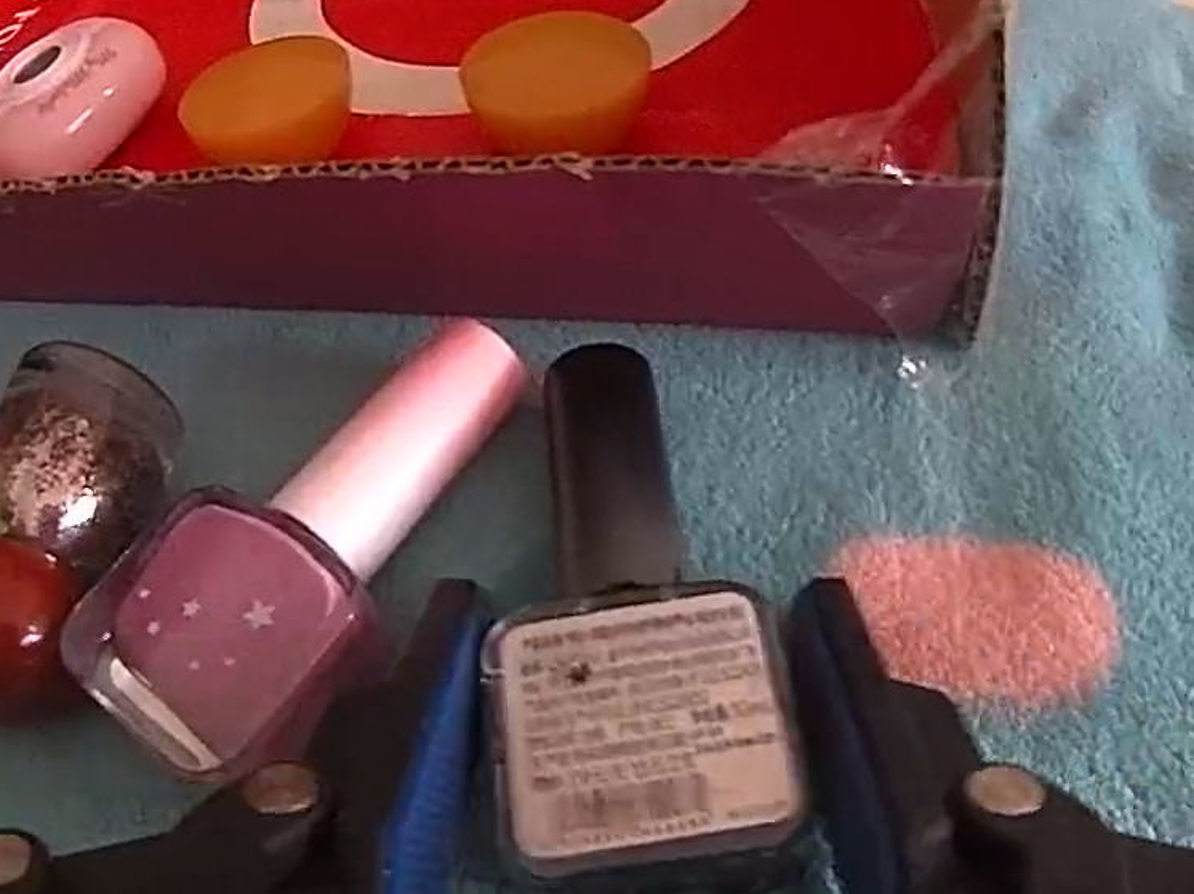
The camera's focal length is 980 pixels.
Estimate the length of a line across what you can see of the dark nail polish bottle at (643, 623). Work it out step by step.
Real size ≈ 3.2 cm
Endpoints: (486, 644), (767, 607)
Apparent size = √((767 − 486)² + (644 − 607)²) = 283 px
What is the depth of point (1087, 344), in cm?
15.4
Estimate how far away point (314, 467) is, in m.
0.128
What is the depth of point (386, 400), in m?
0.136
